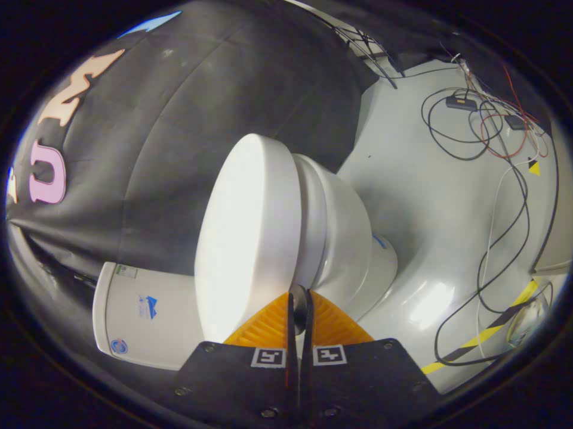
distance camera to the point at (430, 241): 39.7 cm
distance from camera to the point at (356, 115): 71.9 cm
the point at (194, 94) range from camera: 44.5 cm
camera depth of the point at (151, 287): 38.9 cm
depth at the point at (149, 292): 37.3 cm
